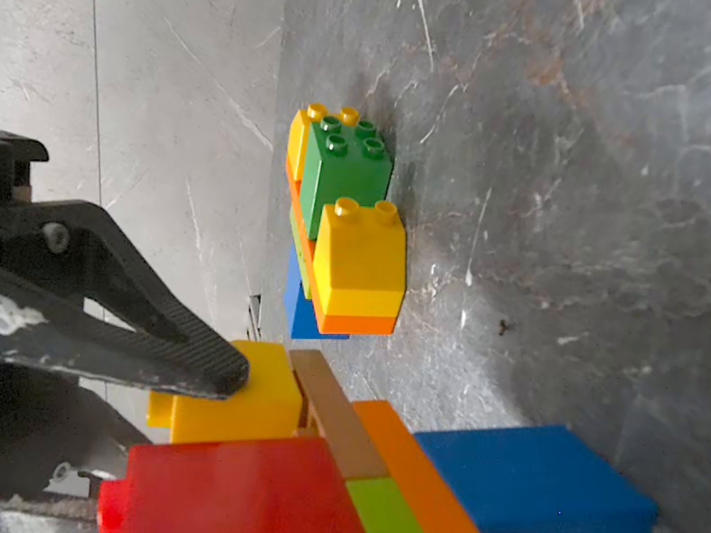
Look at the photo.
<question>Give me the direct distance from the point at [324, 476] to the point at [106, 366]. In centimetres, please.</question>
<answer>Best guess: 6.1 centimetres.</answer>
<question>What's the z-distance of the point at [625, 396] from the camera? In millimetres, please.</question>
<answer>Roughly 123 millimetres.</answer>
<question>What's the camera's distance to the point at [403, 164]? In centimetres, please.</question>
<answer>Depth: 26.2 centimetres.</answer>
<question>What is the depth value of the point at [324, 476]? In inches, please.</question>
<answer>Somewhere near 3.8 inches.</answer>
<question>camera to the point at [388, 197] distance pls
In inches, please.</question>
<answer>10.8 inches or so.</answer>
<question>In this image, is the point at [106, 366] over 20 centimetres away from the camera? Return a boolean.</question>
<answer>false</answer>
